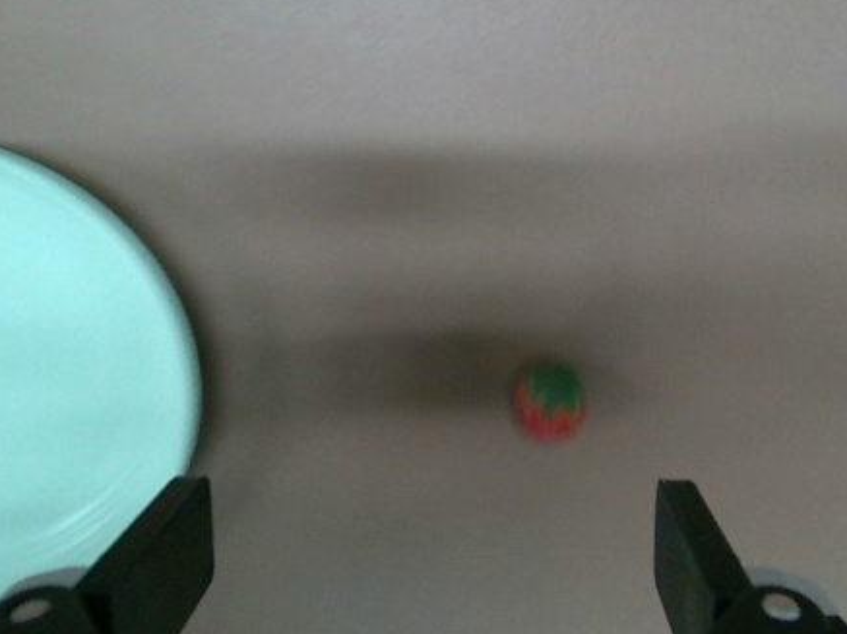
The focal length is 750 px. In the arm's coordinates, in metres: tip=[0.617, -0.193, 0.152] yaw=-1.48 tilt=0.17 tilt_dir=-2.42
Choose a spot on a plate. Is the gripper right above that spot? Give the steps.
Plate: at (12, 380)
Going straight down, the gripper lands at: (421, 278)
Error right in the image ≈ -0.166 m
Error up in the image ≈ -0.033 m
Image right, in the arm's axes = (cos(yaw), sin(yaw)) = (cos(-1.48), sin(-1.48)) = (0.091, -0.996)
Image up, in the arm's axes = (-sin(yaw), cos(yaw)) = (0.996, 0.091)
Move = error right * image right + error up * image up = -0.166 * (0.091, -0.996) + (-0.033) * (0.996, 0.091) = (-0.048, 0.162) m
New position = tip + move = (0.617, -0.193) + (-0.048, 0.162) = (0.569, -0.031) m
Distance to move = sqrt((-0.048)^2 + 0.162^2) = 0.169 m
Lined up (within 0.02 m)? 0.169 >= 0.02, so no
